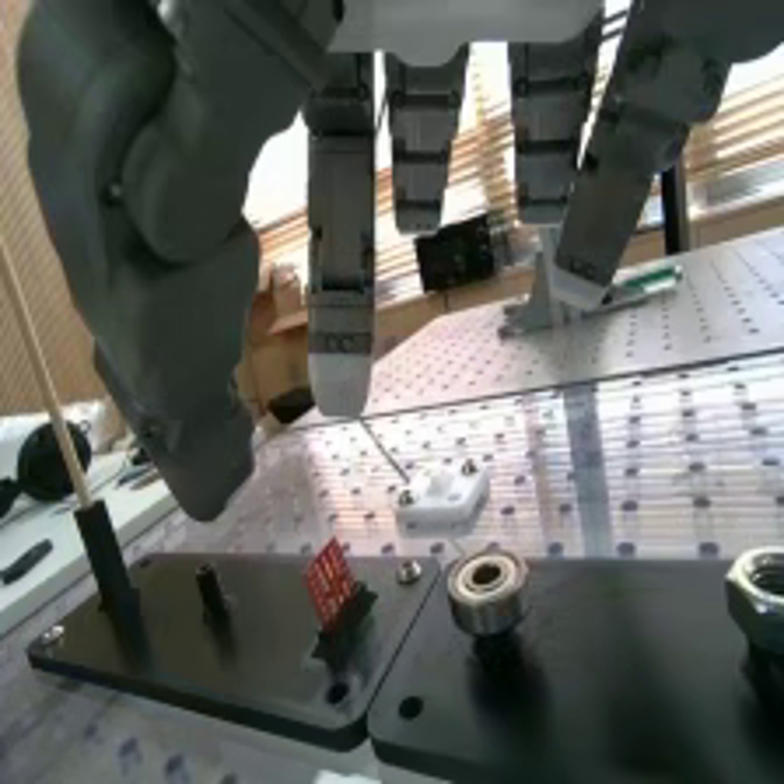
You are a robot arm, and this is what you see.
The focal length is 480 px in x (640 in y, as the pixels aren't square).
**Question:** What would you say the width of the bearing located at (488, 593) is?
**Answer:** 0.8 inches or so.

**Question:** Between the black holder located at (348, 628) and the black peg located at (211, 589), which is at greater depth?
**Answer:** Looks like the black peg.

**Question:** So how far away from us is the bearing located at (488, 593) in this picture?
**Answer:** Roughly 5.3 inches.

